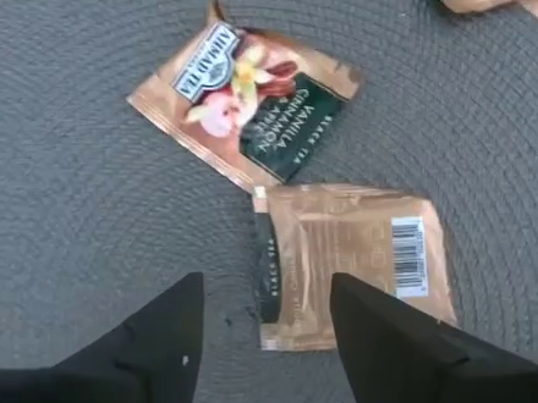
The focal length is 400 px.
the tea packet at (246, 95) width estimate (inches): 3
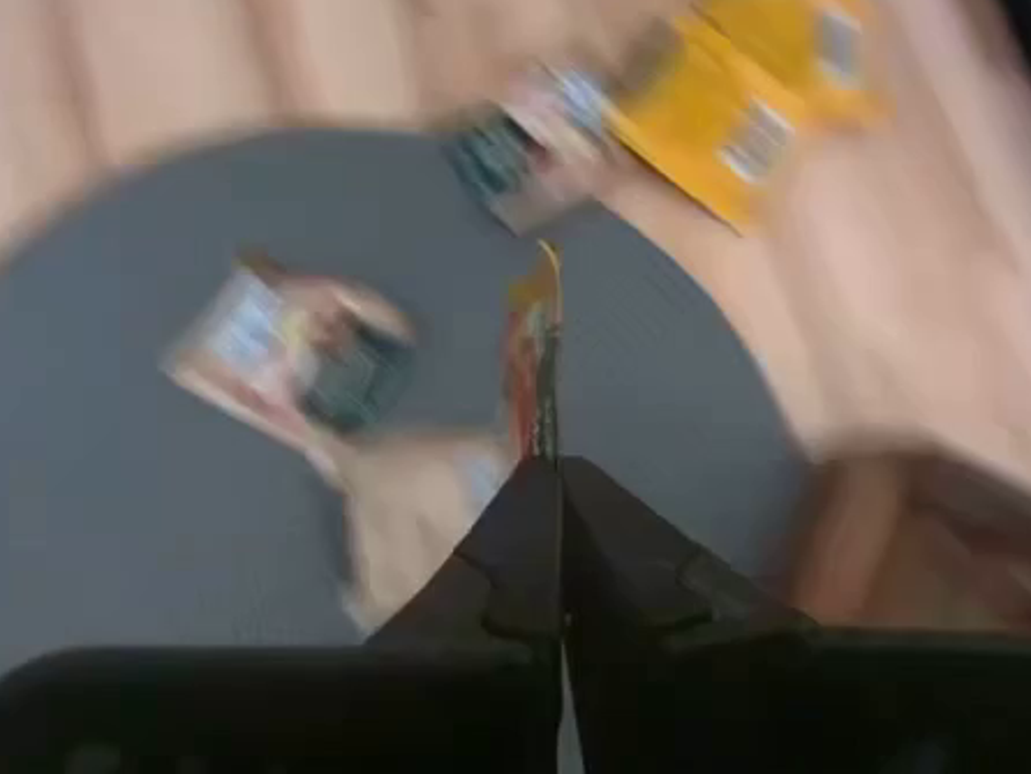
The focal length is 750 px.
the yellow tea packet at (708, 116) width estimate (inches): 3
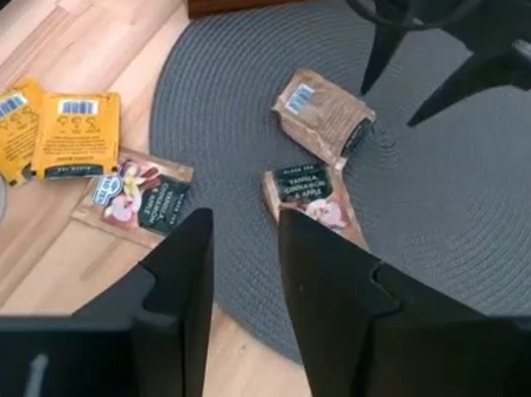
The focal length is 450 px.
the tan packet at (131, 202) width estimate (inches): 3
